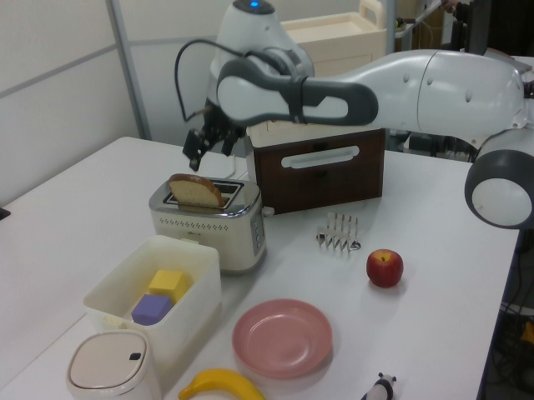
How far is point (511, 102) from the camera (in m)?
0.613
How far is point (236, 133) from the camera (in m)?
1.056
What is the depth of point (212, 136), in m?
0.971
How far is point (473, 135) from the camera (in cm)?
65.4
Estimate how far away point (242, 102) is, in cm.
74.7
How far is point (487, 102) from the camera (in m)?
0.610
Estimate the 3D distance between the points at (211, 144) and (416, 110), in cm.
43.8
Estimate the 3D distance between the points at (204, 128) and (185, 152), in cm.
5.9
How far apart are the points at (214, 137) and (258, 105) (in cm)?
25.3
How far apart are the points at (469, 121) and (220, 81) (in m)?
0.355
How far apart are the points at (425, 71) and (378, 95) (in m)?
0.065
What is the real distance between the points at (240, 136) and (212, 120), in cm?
12.4
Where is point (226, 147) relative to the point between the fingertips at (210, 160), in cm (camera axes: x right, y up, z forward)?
3.2, 2.9, 1.5
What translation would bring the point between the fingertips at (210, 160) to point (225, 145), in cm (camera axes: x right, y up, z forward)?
3.0, 3.3, 1.4
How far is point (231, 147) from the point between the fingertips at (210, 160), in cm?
5.1
